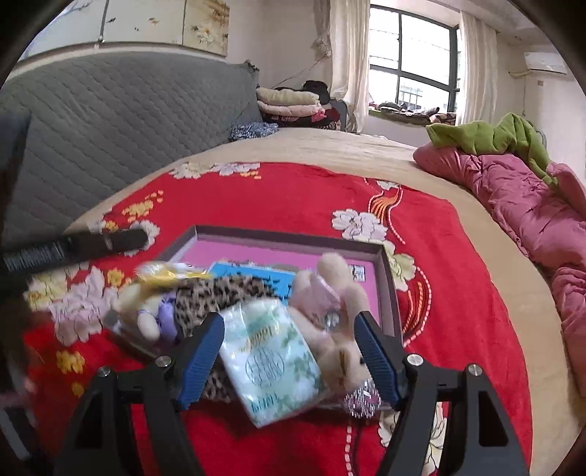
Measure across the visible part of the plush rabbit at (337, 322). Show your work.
Real size: about 4.7 cm
Endpoints: (305, 339), (369, 306)
Size in pixels = sqrt((369 - 305)^2 + (339 - 306)^2) = 72 px
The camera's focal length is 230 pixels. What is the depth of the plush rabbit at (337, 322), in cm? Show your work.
Distance = focal length * real size / size in pixels = 230 * 4.7 / 72 = 15.0 cm
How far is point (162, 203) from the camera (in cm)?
44.9
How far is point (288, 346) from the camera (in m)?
0.133
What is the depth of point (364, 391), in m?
0.117
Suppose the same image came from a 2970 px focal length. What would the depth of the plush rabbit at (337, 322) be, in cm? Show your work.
Distance = focal length * real size / size in pixels = 2970 * 4.7 / 72 = 193.9 cm
